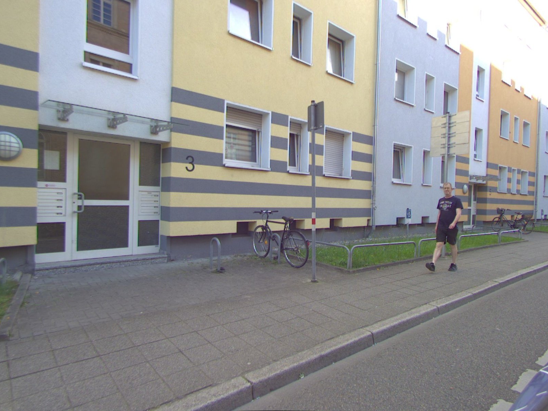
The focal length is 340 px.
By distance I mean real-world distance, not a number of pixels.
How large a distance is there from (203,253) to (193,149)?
6.85ft

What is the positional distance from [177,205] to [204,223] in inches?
27.2

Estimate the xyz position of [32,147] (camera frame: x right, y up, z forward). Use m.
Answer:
(-3.60, 0.83, 5.09)

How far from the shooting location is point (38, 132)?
547cm

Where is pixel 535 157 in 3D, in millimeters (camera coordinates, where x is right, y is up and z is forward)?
(15832, 2828, 20377)

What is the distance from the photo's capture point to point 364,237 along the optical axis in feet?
35.5

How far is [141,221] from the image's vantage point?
21.7ft

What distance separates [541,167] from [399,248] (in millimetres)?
18478

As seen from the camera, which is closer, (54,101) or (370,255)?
(54,101)

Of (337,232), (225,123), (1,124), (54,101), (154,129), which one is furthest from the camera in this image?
(337,232)

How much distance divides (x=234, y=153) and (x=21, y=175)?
13.4 feet

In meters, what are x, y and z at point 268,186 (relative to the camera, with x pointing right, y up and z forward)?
(-0.13, 0.44, 8.07)

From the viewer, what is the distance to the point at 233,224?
7.51 m

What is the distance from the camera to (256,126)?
8154 mm

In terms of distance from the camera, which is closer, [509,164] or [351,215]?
[351,215]

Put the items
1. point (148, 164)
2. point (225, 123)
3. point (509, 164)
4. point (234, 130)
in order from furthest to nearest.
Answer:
point (509, 164) > point (234, 130) > point (225, 123) > point (148, 164)

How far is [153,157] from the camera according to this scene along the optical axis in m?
6.74

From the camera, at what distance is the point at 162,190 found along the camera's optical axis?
6.82 meters

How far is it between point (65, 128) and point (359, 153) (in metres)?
7.74

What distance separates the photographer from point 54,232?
225 inches

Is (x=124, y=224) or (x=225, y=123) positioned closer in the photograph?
(x=124, y=224)

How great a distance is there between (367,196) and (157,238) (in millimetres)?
6618

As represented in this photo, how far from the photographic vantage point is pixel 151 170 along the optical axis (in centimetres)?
673
